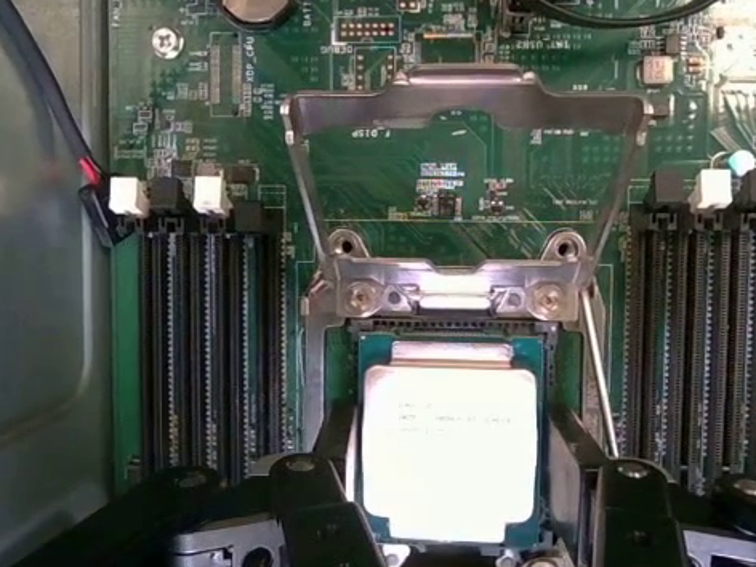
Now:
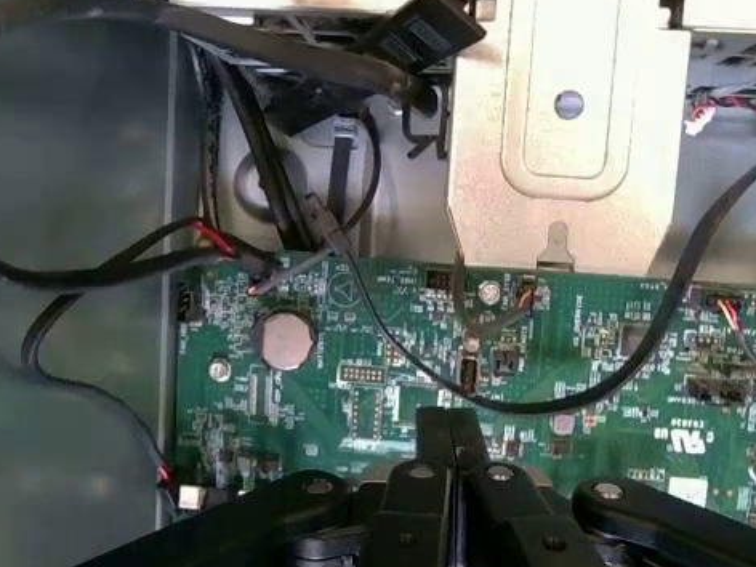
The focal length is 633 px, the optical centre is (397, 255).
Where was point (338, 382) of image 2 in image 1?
[334, 43]
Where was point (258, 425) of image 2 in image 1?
[225, 118]
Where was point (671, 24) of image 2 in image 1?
out of view
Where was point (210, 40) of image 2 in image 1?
out of view
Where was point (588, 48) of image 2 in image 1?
out of view
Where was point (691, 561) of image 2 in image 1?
on the gripper
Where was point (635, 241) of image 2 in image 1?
out of view
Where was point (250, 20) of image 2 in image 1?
out of view
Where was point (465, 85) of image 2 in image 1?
out of view
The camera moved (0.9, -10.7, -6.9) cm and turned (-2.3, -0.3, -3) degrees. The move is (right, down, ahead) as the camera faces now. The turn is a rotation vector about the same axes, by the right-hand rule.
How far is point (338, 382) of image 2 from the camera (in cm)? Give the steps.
Match in image 1: (334, 43)
Lens distortion: small
Corrected for the turn = (334, 43) rotated by (2.3, 0.3, 3) degrees = (348, 11)
Shift in y = 11 − 382 = -371 px
Pixels from centre = 11 − 255 = -244 px
Depth = (focal length × move down − pixels from centre × move ahead) ÷ shift = (633 × (-10.7) − (-244) × (-6.9)) ÷ (-371) = (-6773.1 − 1683.6) ÷ (-371) = -8456.7 ÷ (-371) = 22.8 cm
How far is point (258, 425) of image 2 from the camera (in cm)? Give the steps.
Match in image 1: (225, 118)
Lens distortion: small
Corrected for the turn = (225, 118) rotated by (2.3, 0.3, 3) degrees = (235, 83)
Shift in y = 83 − 425 = -342 px
Pixels from centre = 83 − 255 = -172 px
Depth = (focal length × move down − pixels from centre × move ahead) ÷ shift = (633 × (-10.7) − (-172) × (-6.9)) ÷ (-342) = (-6773.1 − 1186.8) ÷ (-342) = -7959.9 ÷ (-342) = 23.3 cm
